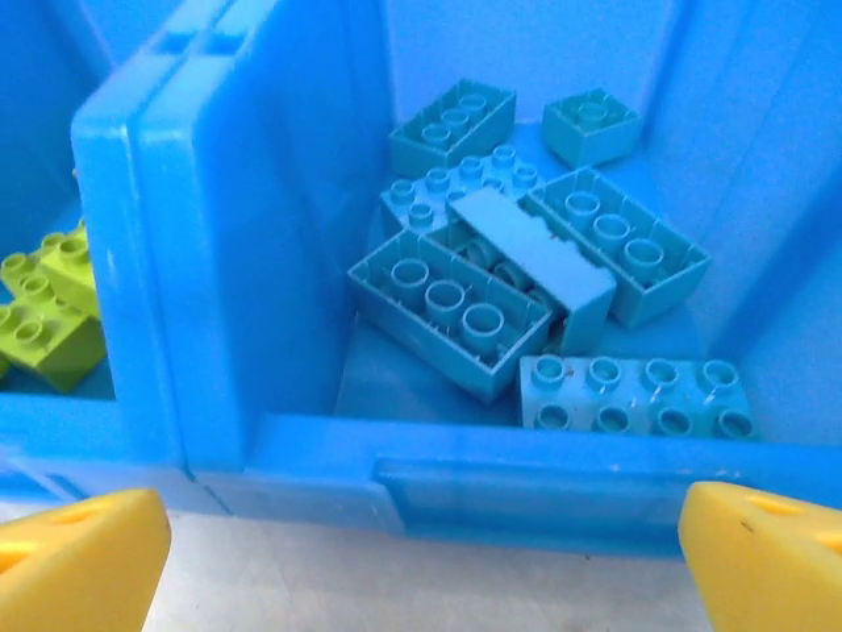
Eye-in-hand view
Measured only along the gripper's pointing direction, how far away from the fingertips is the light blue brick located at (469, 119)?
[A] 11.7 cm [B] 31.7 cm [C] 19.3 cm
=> C
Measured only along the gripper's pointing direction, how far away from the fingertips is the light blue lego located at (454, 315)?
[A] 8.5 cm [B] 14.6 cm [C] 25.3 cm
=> A
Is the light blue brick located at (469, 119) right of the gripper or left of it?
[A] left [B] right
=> B
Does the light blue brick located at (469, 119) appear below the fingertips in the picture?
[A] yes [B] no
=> B
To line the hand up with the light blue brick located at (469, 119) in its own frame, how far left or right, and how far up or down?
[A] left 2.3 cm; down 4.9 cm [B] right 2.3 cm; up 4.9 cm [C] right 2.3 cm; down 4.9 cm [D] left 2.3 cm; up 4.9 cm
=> B
